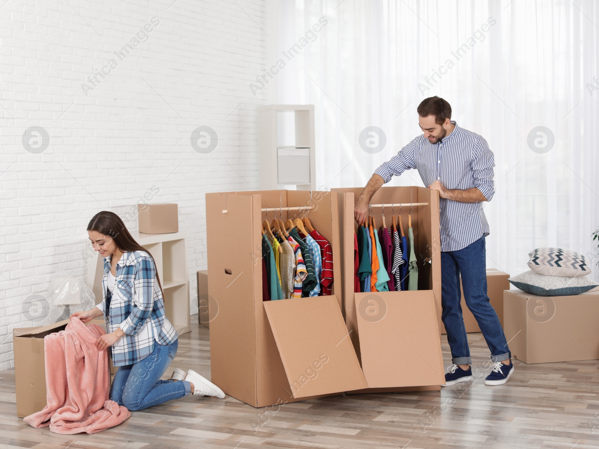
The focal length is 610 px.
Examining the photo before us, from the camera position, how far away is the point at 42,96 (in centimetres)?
406

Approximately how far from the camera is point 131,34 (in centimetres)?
480

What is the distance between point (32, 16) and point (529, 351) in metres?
3.80

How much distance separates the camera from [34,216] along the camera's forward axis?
13.3 ft

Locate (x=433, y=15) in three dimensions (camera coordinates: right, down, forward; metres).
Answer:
(1.20, -1.87, 5.51)

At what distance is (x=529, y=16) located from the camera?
5.25 metres

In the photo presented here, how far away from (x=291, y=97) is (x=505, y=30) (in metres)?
2.05

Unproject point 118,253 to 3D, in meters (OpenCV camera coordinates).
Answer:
(-0.91, 0.14, 3.07)

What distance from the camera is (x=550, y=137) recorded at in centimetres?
526

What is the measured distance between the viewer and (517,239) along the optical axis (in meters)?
5.43

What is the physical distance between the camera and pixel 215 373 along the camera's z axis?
134 inches

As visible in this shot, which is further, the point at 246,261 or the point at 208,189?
the point at 208,189

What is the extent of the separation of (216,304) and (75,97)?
199 cm

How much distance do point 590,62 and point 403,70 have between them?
1.55 m

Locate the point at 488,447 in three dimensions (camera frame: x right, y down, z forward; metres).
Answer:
(0.78, 0.91, 2.53)

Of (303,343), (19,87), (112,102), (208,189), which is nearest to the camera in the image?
(303,343)

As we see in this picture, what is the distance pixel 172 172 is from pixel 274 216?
80.2 inches

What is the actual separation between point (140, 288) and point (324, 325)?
922 mm

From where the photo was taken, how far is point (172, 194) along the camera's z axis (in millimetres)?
5239

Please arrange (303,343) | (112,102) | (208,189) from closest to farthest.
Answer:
(303,343), (112,102), (208,189)

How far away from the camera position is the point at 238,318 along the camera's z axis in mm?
3171

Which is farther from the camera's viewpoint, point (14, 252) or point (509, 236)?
point (509, 236)
